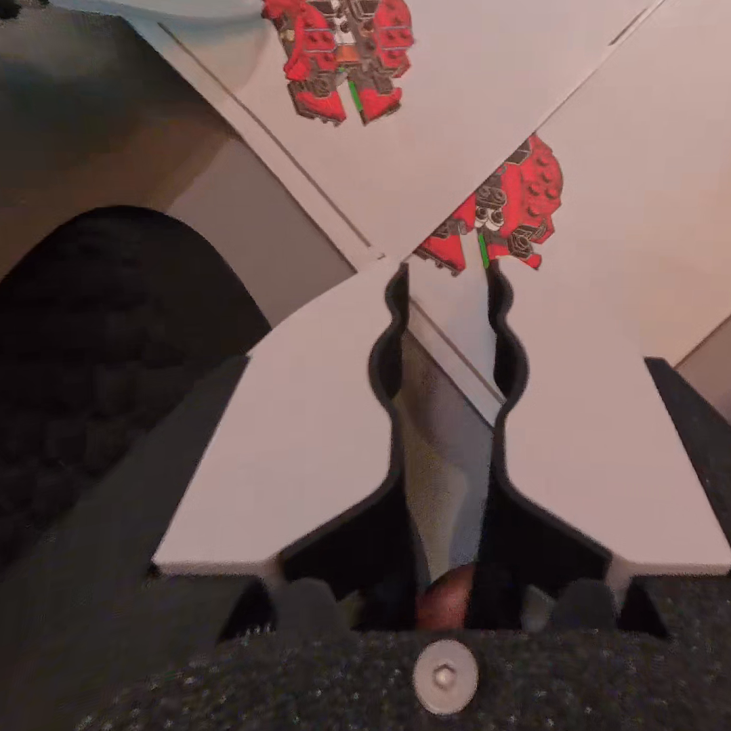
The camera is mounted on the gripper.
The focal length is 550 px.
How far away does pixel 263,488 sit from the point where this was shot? 3.0in
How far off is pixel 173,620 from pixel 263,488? 0.7in
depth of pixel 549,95 5.4in
